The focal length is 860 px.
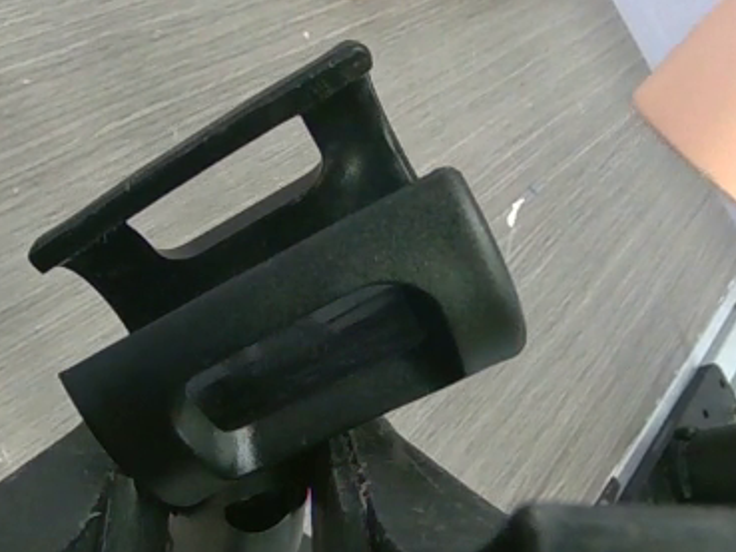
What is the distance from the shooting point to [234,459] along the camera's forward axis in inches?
3.80

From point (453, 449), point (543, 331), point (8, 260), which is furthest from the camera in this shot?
point (543, 331)

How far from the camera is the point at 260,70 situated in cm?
40.1

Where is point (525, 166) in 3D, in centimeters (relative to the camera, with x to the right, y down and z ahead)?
(9.4, -6.7, 54.0)

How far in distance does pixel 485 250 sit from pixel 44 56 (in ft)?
0.909

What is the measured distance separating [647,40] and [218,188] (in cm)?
49.4

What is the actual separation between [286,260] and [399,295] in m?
0.013

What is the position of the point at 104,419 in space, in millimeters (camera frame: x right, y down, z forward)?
(-28, 16, 90)

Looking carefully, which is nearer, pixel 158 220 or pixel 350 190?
pixel 350 190

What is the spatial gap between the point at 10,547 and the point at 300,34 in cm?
39.0

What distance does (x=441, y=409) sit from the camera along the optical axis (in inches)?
16.45

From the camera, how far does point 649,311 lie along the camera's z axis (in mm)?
592

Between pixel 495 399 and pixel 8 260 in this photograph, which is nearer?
pixel 8 260

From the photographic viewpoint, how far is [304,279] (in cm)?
9.0

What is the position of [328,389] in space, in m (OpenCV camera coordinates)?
(-0.005, 0.013, 0.096)

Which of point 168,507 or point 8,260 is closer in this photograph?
point 168,507

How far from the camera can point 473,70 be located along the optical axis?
0.534 metres

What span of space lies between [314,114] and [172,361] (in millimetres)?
38

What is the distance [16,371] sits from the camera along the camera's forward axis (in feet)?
0.895

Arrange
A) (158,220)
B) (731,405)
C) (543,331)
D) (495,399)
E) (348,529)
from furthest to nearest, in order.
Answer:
(731,405) > (543,331) > (495,399) > (158,220) > (348,529)

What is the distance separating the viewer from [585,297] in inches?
21.33

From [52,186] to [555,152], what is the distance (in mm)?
359

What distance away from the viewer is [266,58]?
1.334 feet
